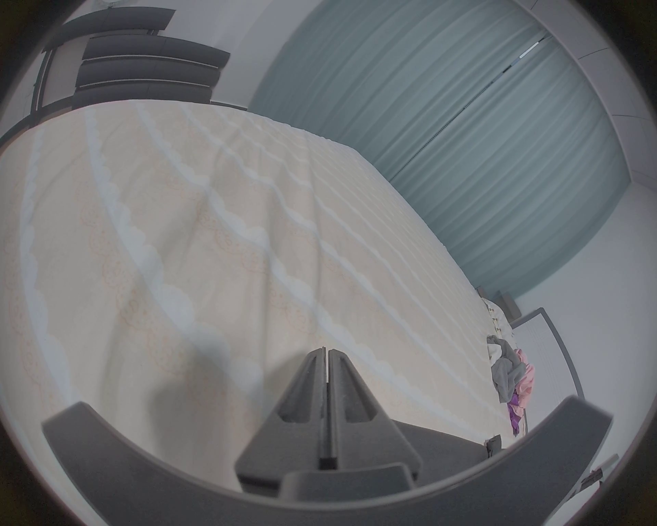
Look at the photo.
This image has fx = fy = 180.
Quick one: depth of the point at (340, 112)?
116 cm
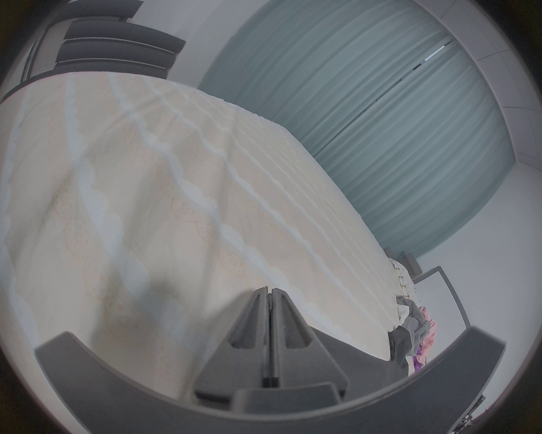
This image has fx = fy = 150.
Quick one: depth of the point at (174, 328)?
6 cm
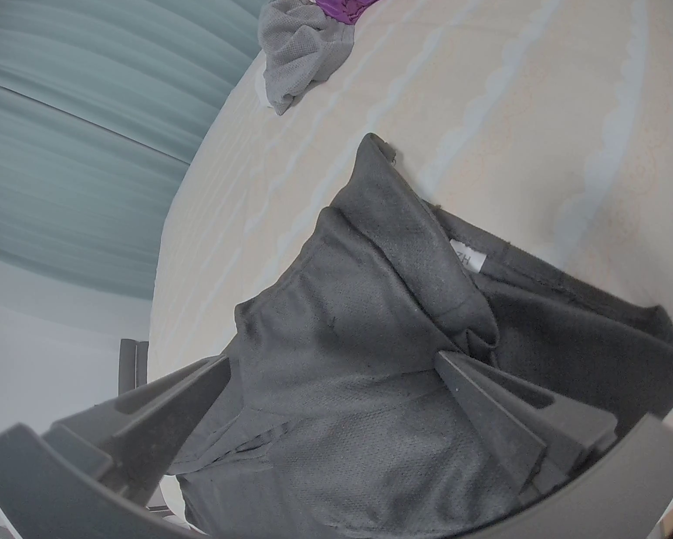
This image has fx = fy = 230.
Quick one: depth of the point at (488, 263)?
9 cm
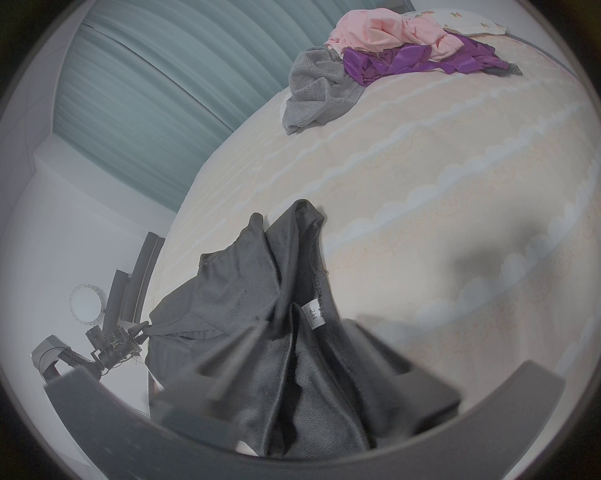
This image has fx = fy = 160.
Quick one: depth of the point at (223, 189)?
39 cm
